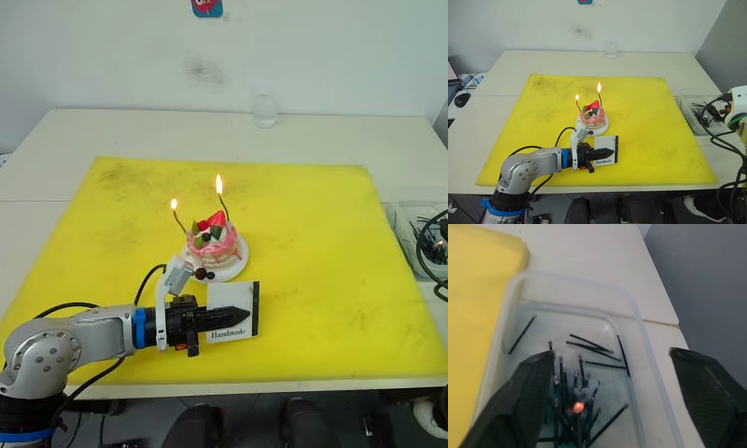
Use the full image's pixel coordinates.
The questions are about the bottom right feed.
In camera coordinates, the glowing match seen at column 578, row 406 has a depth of 17.5 cm.
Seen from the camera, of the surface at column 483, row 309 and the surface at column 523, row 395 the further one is the surface at column 483, row 309.
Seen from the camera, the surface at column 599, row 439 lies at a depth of 17.4 cm.
